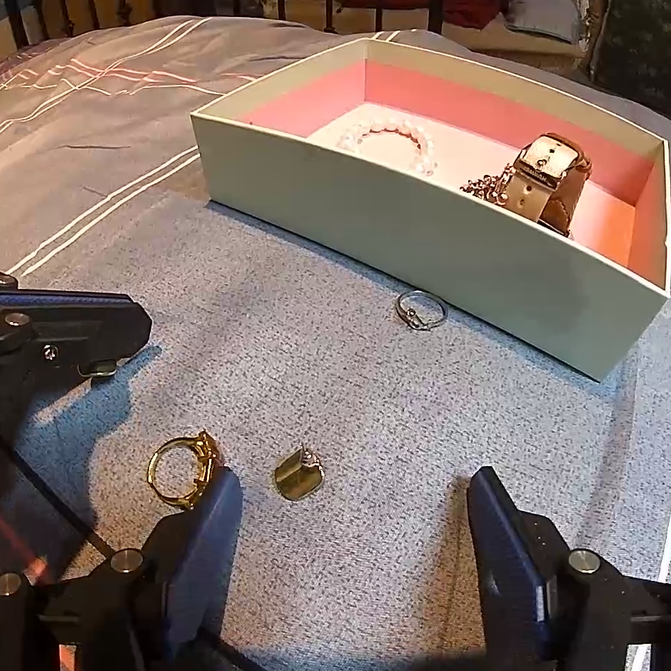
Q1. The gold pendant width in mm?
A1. 15 millimetres

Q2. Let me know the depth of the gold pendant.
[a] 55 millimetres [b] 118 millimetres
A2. [b] 118 millimetres

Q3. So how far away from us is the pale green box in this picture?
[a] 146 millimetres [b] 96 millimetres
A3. [a] 146 millimetres

